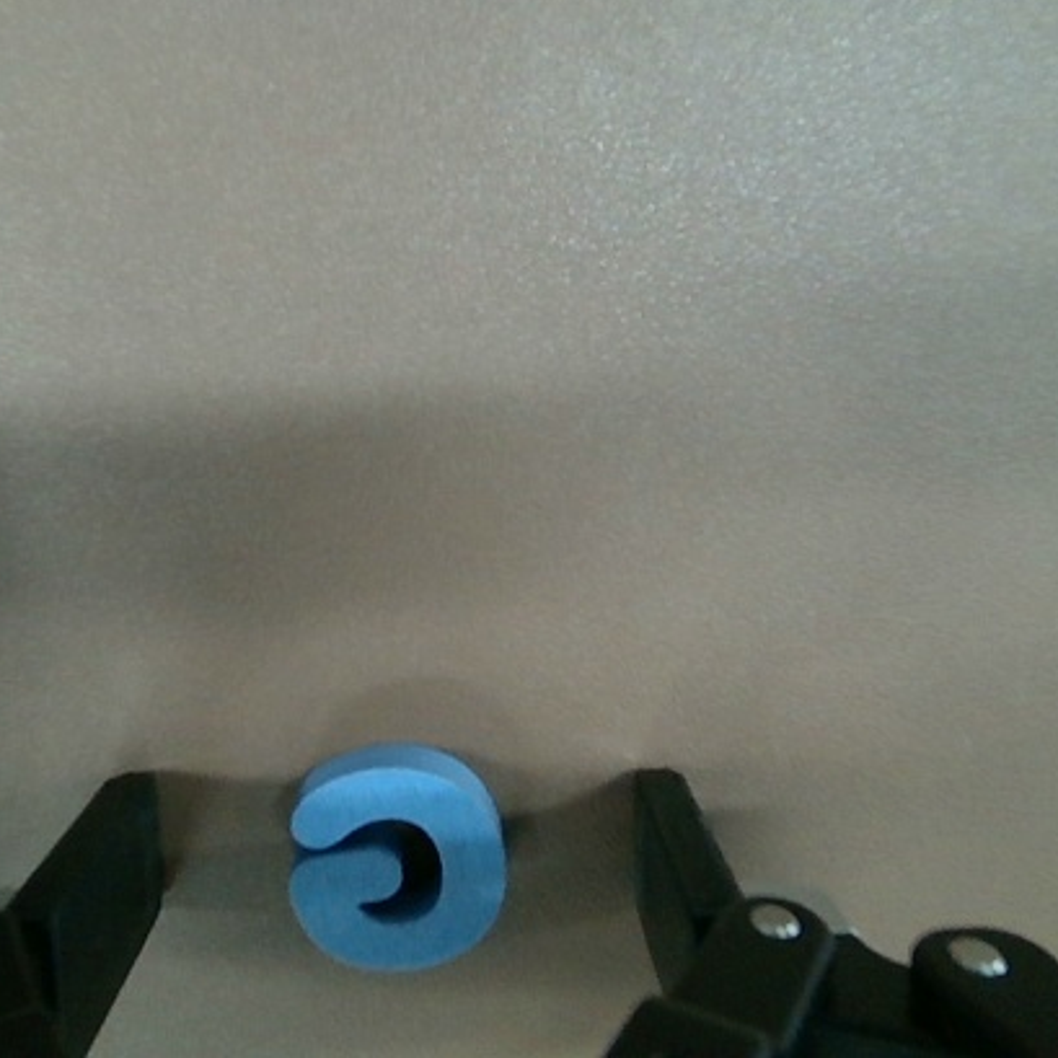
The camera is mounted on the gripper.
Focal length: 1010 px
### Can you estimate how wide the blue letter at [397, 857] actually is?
about 1.2in

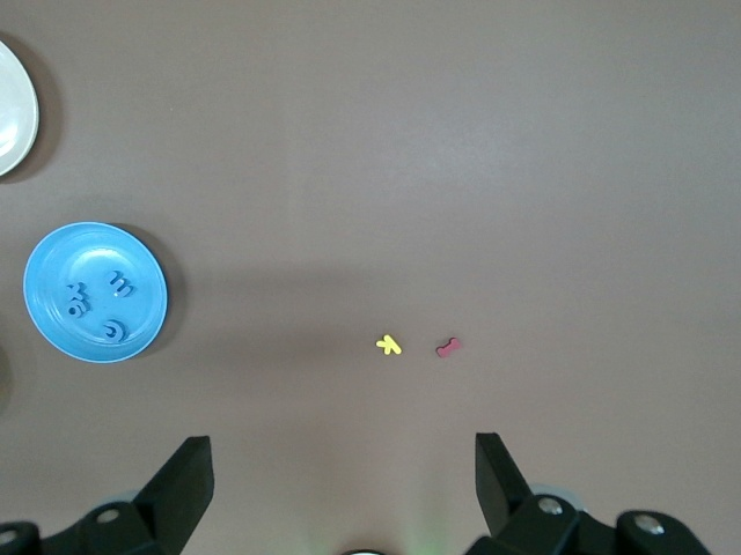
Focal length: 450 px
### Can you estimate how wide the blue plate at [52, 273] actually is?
about 7.7in

